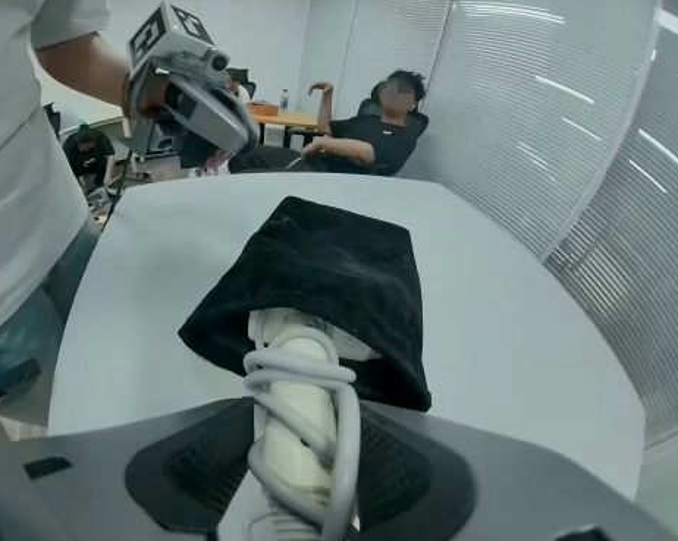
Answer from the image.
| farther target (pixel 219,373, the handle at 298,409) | Pixel 219,373 |
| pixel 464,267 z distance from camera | 41.7 centimetres |
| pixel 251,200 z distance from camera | 41.3 centimetres |
